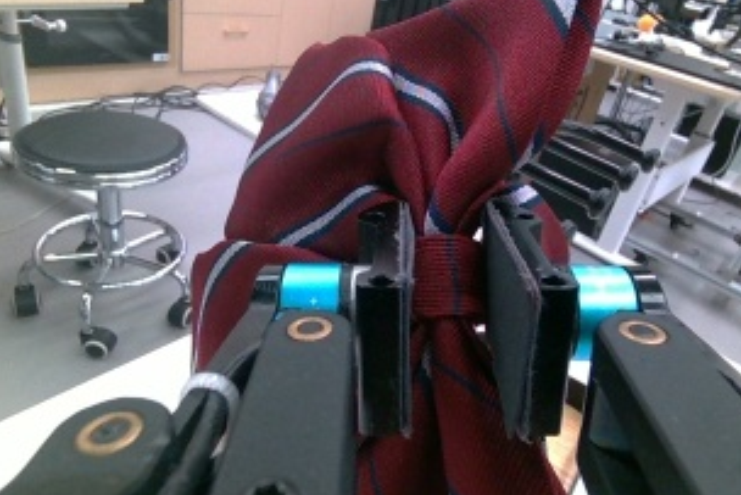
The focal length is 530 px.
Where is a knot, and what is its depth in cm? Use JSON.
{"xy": [449, 254], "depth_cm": 10.1}
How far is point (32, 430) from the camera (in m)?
0.294
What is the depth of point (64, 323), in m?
1.164
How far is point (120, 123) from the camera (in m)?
1.146
